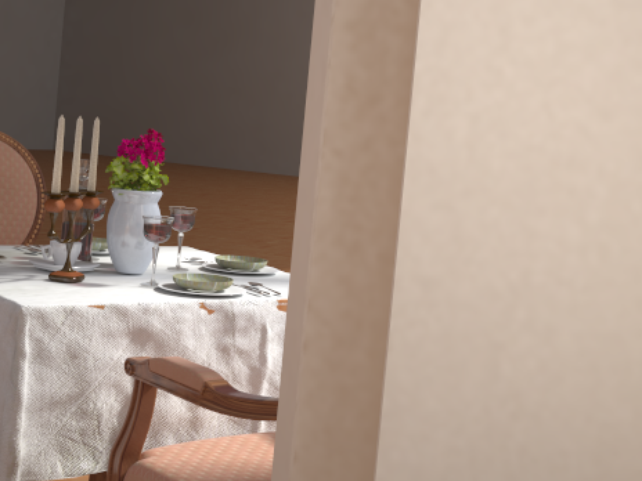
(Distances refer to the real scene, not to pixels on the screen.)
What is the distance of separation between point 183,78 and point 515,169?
2119cm

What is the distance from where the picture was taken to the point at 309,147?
1.01 meters

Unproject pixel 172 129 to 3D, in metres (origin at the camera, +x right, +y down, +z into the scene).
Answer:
(-2.56, -1.95, 21.73)

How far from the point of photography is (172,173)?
1850 centimetres

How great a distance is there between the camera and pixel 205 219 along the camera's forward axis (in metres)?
11.6

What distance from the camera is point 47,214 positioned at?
10.7 metres

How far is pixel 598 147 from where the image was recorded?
0.73 meters

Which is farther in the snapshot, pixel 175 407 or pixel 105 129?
pixel 105 129

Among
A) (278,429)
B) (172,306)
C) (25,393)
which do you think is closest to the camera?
(278,429)

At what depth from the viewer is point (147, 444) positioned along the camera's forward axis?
232 centimetres

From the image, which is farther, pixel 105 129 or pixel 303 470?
pixel 105 129

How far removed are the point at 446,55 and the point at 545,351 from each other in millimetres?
195

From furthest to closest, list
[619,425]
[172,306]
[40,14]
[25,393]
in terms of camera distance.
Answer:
[40,14] → [172,306] → [25,393] → [619,425]

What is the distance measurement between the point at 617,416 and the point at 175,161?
2123 centimetres

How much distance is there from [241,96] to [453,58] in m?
20.7

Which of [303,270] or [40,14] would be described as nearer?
[303,270]

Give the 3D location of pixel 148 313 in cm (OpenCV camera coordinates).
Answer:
(-31, 13, 228)

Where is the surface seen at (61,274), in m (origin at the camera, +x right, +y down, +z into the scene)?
(-0.49, 0.06, 2.43)

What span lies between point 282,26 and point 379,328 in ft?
66.6

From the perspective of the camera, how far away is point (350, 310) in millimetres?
984

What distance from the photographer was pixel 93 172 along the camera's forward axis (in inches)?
98.2

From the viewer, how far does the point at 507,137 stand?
75 cm

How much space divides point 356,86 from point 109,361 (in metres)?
1.38
